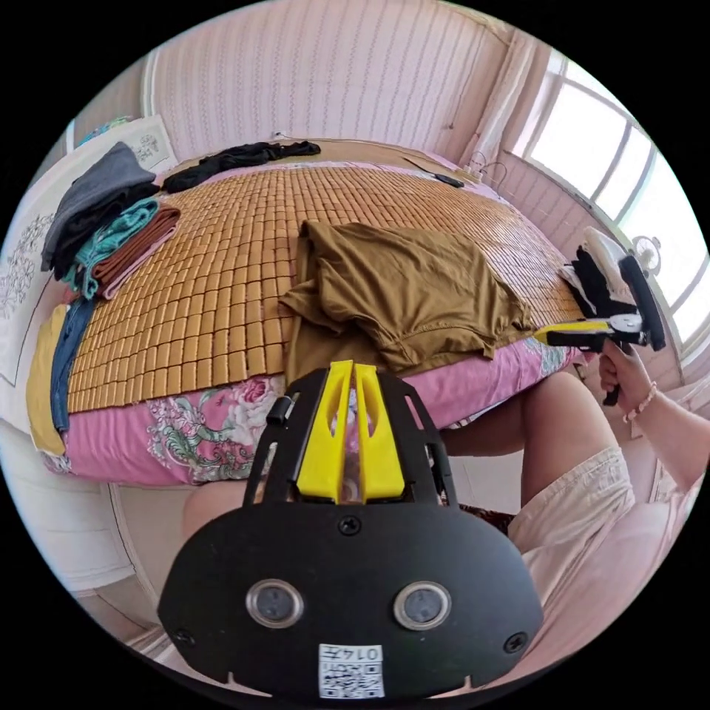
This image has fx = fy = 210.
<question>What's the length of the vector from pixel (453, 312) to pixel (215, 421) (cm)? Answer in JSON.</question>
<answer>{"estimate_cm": 45.3}</answer>
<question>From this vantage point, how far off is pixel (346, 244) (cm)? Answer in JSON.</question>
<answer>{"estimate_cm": 38.6}</answer>
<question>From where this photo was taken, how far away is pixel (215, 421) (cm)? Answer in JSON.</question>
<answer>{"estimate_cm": 24.9}</answer>
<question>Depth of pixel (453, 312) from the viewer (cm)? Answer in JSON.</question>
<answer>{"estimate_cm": 38.2}</answer>
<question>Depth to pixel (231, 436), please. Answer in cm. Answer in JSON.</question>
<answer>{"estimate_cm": 24.8}</answer>
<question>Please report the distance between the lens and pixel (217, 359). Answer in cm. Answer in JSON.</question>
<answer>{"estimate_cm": 27.8}</answer>
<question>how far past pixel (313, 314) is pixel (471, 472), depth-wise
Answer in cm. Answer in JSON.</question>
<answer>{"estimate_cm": 55.0}</answer>
